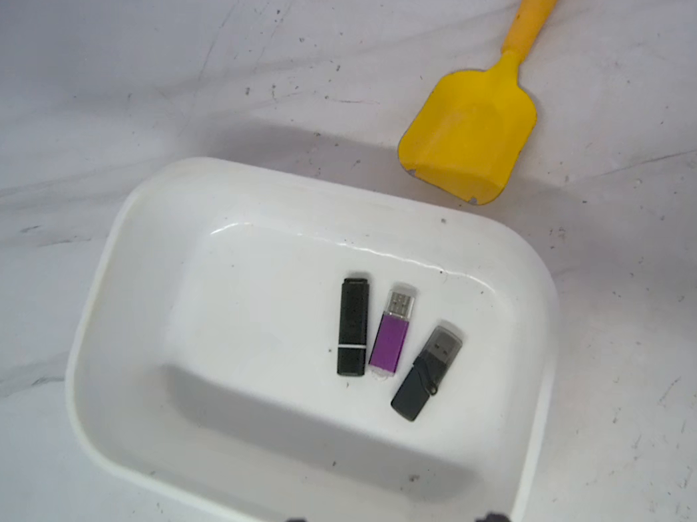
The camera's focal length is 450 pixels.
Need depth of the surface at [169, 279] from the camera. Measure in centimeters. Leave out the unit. 32.7
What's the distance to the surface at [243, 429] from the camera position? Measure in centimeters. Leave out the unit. 29.3
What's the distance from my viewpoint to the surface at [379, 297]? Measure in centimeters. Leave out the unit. 29.0
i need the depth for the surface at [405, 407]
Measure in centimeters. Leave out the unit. 26.4
